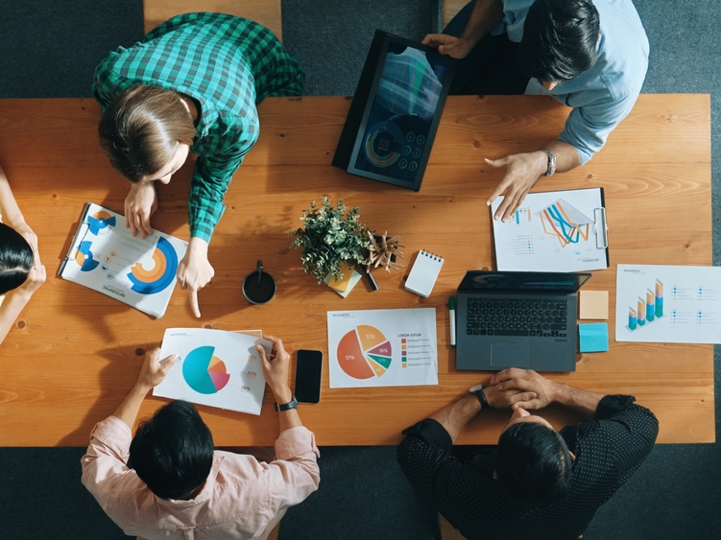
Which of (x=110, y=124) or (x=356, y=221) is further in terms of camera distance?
(x=356, y=221)

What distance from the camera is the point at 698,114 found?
154cm

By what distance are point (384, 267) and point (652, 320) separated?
2.48 feet

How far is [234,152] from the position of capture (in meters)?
1.39

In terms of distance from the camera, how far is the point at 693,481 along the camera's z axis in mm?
2211

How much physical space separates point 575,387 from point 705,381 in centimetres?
36

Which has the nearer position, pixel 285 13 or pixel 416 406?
pixel 416 406

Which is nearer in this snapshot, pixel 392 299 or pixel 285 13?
pixel 392 299

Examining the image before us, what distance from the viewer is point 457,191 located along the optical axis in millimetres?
1538

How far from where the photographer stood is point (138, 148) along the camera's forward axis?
1.09 m

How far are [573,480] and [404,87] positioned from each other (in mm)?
1137

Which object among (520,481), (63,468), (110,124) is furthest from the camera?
(63,468)

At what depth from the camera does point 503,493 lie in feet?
4.77

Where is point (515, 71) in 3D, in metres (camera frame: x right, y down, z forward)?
(0.46, -0.60, 1.66)

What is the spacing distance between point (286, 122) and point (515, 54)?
71 centimetres

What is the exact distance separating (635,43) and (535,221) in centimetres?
49

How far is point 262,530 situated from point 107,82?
1230mm

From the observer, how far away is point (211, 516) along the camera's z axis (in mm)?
1384

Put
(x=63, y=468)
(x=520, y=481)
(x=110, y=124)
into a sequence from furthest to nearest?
(x=63, y=468), (x=520, y=481), (x=110, y=124)

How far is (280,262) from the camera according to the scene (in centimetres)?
151

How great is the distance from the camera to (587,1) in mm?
1216

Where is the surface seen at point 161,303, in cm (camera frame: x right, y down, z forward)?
(-55, 9, 149)

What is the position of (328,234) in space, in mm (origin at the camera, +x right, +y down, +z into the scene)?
(-79, -88, 1348)
